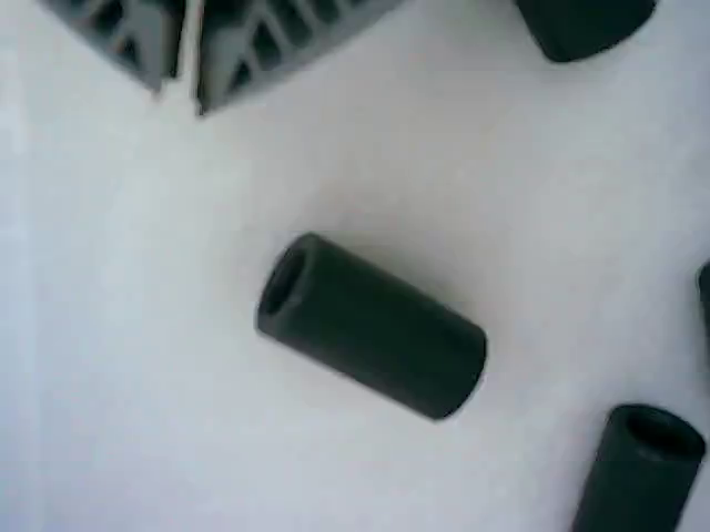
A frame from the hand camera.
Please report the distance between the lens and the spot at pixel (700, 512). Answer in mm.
151
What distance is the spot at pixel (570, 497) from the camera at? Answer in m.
0.156
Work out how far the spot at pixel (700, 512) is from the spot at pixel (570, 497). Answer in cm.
3.9
